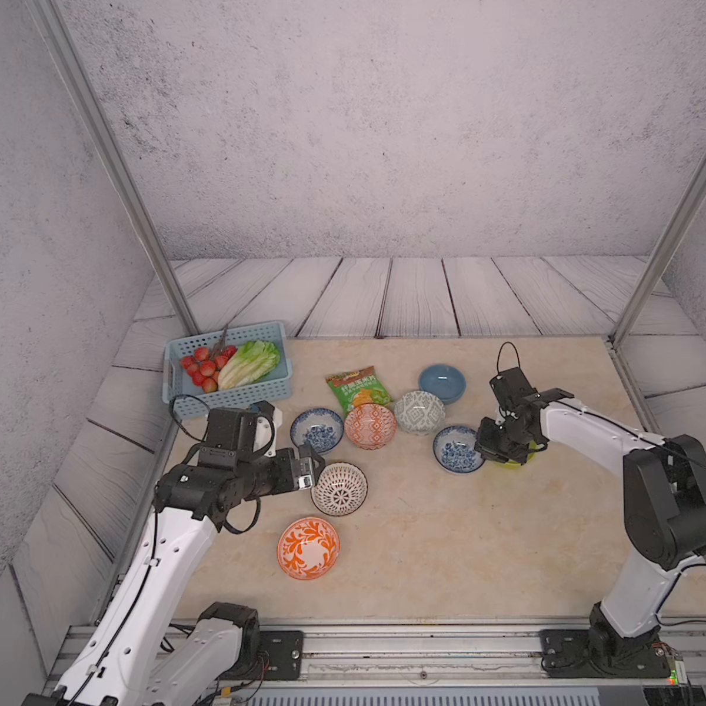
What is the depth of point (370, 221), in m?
1.011
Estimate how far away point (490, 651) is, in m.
0.757
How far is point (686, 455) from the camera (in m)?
0.504
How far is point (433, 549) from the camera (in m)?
0.867
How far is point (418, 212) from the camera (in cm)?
99.3
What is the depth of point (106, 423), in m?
0.858
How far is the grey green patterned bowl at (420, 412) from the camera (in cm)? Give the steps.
Real span: about 12.1 cm
Opposite edges: (397, 400), (444, 424)
Apparent span = sqrt((444 - 397)^2 + (424 - 400)^2) = 53 px
Focal length: about 440 px
Depth = focal length * real span / apparent span = 440 * 12.1 / 53 = 100.5 cm
